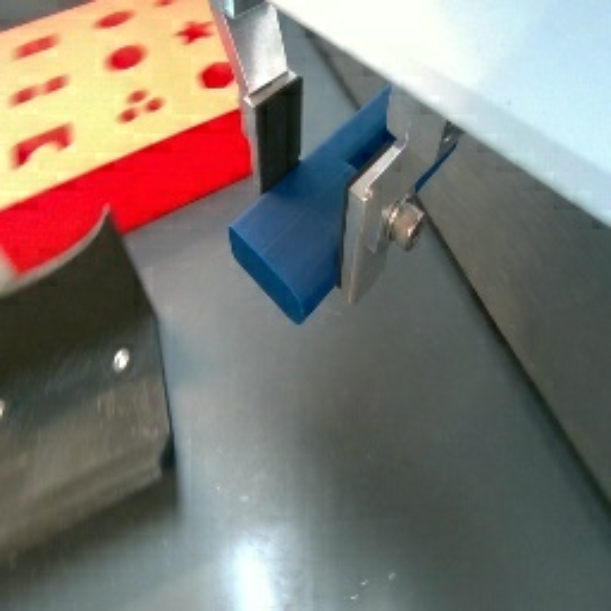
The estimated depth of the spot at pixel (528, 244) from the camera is 22 cm.
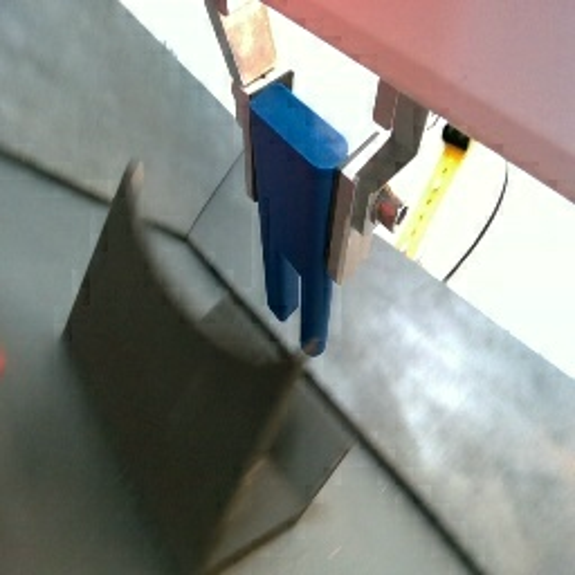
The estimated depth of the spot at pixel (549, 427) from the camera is 32 cm.
